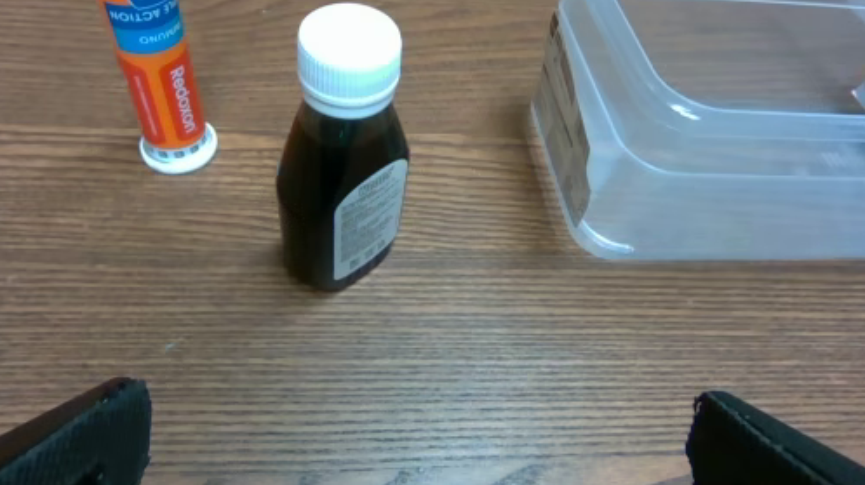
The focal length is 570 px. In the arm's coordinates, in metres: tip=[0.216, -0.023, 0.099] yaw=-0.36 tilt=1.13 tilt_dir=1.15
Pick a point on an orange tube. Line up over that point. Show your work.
Orange tube: pixel (147, 33)
Where the gripper would land: below the image
Error right in the image ~ -0.095 m
Error up in the image ~ 0.144 m
Image right, in the arm's axes = (cos(yaw), sin(yaw)) = (cos(-0.36), sin(-0.36)) = (0.936, -0.352)
Image up, in the arm's axes = (-sin(yaw), cos(yaw)) = (0.352, 0.936)
Move = error right * image right + error up * image up = -0.095 * (0.936, -0.352) + 0.144 * (0.352, 0.936) = (-0.038, 0.168) m
Target = tip + move = (0.216, -0.023) + (-0.038, 0.168) = (0.178, 0.145) m
Distance to move = sqrt((-0.038)**2 + 0.168**2) = 0.172 m
Lined up to begin with (within 0.02 m)? 0.172 >= 0.02, so no
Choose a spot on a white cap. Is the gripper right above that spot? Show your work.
White cap: pixel (348, 42)
Where the gripper would land: below the image
Error right in the image ~ -0.019 m
Error up in the image ~ 0.100 m
Image right, in the arm's axes = (cos(yaw), sin(yaw)) = (cos(-0.36), sin(-0.36)) = (0.936, -0.352)
Image up, in the arm's axes = (-sin(yaw), cos(yaw)) = (0.352, 0.936)
Move = error right * image right + error up * image up = -0.019 * (0.936, -0.352) + 0.100 * (0.352, 0.936) = (0.017, 0.100) m
Target = tip + move = (0.216, -0.023) + (0.017, 0.100) = (0.233, 0.077) m
Distance to move = sqrt(0.017**2 + 0.100**2) = 0.101 m
Lined up (within 0.02 m)? 0.101 >= 0.02, so no
